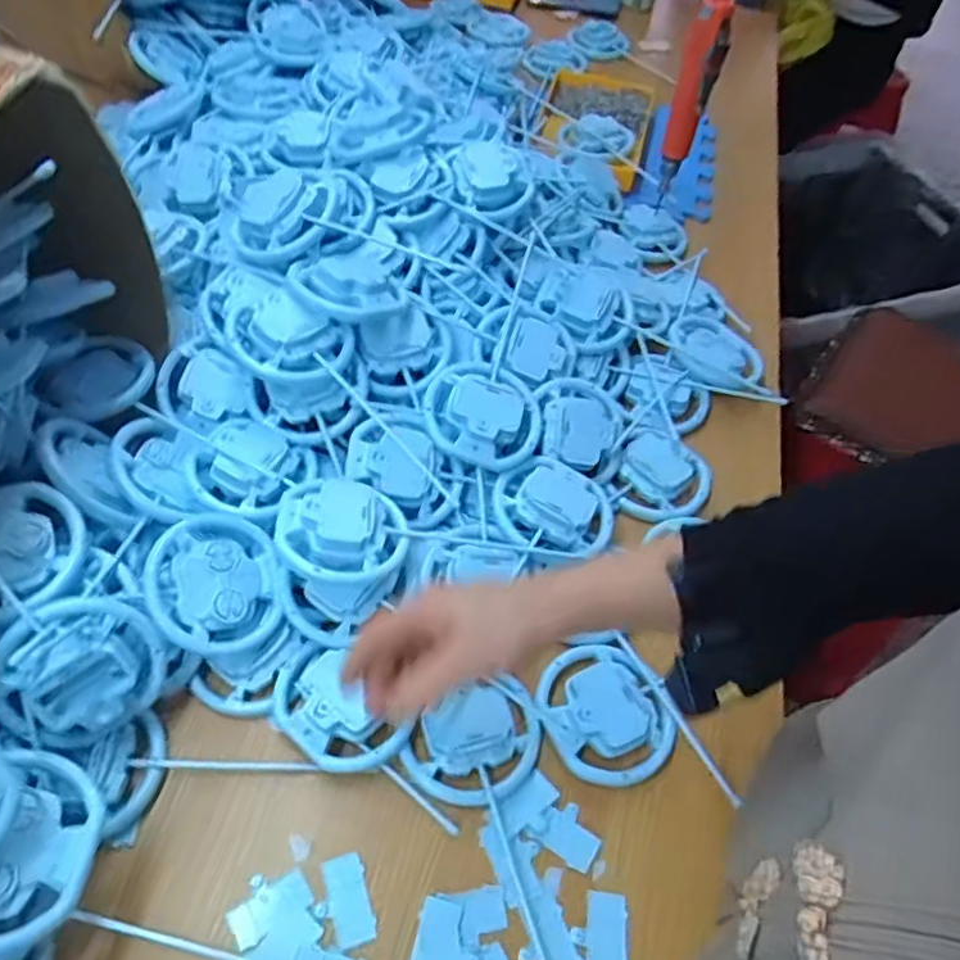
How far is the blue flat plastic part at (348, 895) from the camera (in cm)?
47.5
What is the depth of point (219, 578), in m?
0.525
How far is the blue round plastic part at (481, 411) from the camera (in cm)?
62.5
